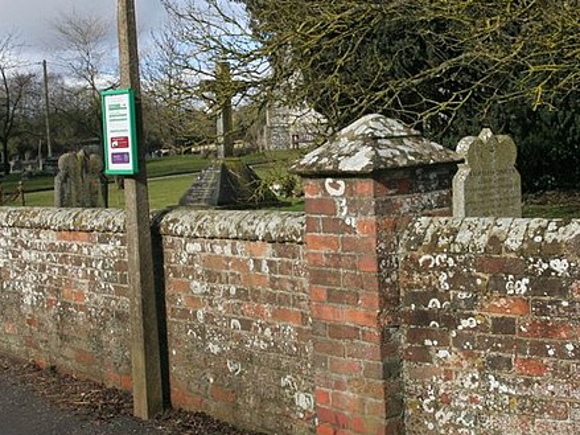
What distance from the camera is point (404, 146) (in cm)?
497

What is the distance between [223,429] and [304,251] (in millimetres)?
1538

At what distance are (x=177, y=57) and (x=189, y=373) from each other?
23.1 ft

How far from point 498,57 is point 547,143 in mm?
6094

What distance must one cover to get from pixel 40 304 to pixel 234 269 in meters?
3.11

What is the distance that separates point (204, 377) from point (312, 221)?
198cm

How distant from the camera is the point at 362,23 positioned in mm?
11599

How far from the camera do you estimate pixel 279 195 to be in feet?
60.4

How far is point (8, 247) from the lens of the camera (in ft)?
29.9

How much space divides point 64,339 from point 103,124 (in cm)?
225

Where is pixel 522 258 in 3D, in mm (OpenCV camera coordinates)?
(1108, 197, 4334)

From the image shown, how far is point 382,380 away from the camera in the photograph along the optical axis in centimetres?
479

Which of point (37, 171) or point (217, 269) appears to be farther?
point (37, 171)

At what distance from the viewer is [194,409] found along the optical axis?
6.75 meters

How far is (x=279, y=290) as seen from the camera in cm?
582

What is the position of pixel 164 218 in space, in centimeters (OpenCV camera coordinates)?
(-92, 1, 692)

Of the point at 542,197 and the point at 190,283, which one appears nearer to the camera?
the point at 190,283

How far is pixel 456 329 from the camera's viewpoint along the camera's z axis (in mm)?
4641

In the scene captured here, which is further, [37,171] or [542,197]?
[37,171]

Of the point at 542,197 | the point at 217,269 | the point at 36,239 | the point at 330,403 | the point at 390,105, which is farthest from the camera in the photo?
the point at 542,197

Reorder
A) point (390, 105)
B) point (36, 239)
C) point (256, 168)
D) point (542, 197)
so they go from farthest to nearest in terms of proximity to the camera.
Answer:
point (256, 168), point (542, 197), point (390, 105), point (36, 239)

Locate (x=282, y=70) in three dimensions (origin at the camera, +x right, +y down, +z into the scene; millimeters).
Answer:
(-103, -1940, 12223)

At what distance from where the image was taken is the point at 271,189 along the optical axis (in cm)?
1803
